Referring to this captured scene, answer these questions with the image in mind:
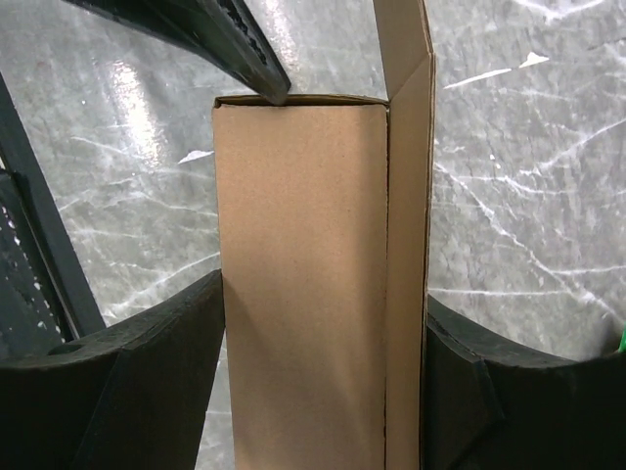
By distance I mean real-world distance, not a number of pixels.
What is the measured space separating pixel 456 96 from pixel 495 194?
9.4 cm

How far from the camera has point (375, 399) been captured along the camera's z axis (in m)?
0.15

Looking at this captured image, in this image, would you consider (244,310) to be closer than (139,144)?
Yes

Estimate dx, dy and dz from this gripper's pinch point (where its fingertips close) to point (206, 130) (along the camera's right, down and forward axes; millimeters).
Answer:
(-85, -100, 156)

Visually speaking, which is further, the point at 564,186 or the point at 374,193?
the point at 564,186

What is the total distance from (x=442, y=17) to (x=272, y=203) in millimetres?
275

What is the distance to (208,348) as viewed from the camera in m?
0.12

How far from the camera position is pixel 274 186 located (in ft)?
0.44

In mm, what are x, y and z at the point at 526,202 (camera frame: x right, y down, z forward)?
(191, -28, 353)

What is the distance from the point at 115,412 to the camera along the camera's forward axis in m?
0.07

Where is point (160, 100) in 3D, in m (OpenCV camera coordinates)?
(-0.124, -0.103, 0.297)

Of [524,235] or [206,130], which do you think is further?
[524,235]

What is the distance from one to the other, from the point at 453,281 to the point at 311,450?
244 mm

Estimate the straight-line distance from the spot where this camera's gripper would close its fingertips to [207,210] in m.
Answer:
0.19

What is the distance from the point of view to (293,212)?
0.14 meters

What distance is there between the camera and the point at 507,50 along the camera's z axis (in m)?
0.33

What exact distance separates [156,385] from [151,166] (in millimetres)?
254

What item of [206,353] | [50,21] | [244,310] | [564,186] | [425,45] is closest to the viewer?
[425,45]

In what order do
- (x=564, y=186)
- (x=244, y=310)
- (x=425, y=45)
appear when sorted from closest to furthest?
(x=425, y=45) < (x=244, y=310) < (x=564, y=186)

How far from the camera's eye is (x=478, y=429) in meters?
0.06

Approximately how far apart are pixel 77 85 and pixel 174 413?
0.29 m

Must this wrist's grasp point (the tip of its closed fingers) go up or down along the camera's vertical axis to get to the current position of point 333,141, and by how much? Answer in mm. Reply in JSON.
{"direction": "up", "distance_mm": 50}

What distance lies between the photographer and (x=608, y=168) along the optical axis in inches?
14.17

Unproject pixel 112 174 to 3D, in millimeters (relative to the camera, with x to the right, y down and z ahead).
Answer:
(-163, -46, 300)

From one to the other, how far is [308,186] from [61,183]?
0.26 metres

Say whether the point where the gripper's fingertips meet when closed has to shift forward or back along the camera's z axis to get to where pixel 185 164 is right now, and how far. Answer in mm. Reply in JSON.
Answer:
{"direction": "forward", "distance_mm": 157}

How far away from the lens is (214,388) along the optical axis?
0.34 meters
